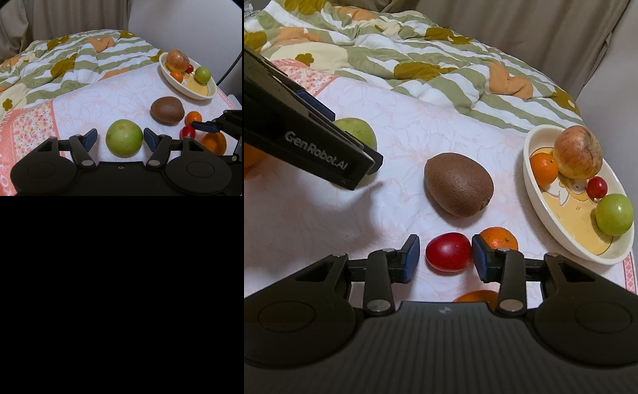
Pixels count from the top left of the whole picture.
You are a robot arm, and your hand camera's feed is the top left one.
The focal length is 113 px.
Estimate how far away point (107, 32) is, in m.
0.912
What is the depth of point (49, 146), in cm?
8.3
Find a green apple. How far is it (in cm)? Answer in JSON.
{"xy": [124, 138], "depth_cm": 13.5}
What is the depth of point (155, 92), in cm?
24.7
